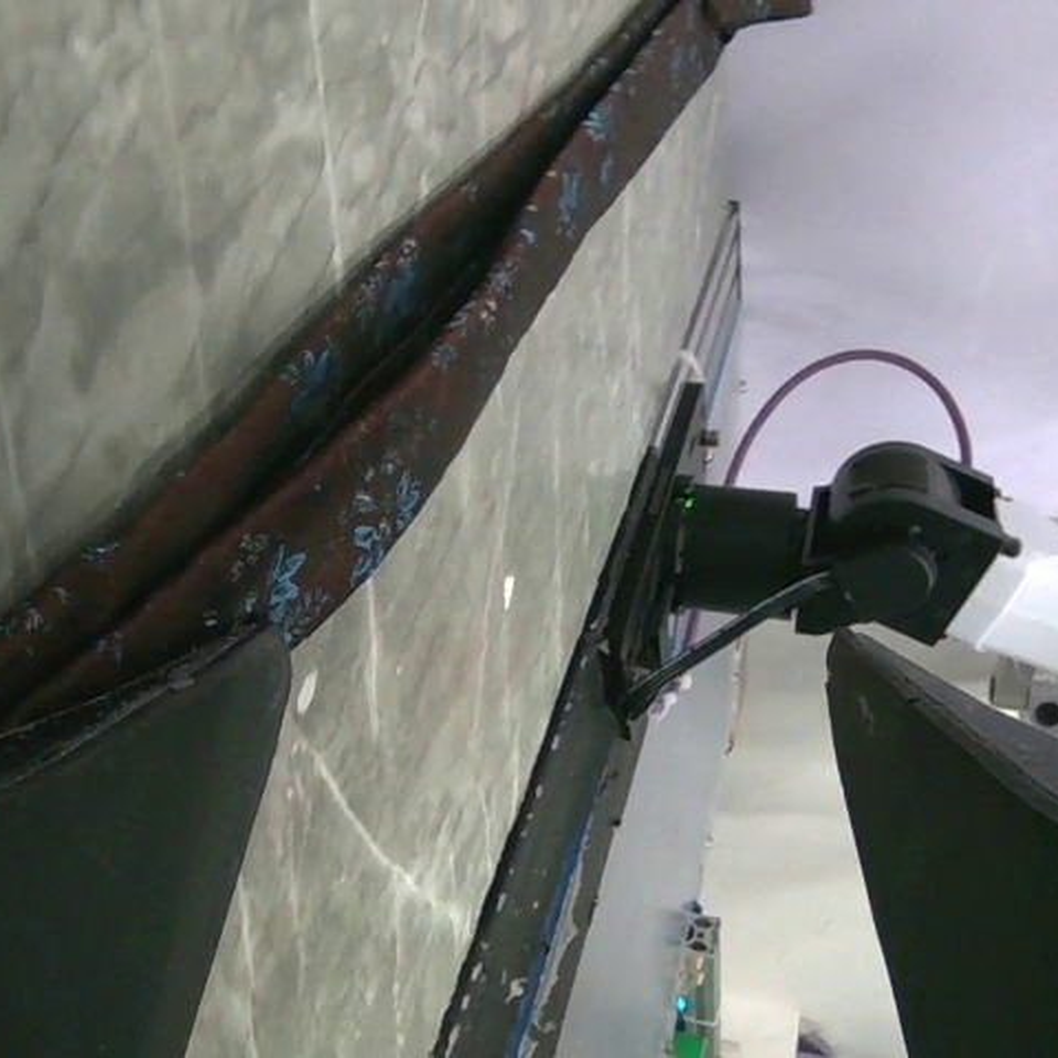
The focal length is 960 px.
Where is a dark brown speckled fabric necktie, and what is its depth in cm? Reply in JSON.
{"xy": [256, 538], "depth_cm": 13.8}
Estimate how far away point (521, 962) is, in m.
0.324
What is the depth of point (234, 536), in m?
0.135
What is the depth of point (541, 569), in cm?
30.9
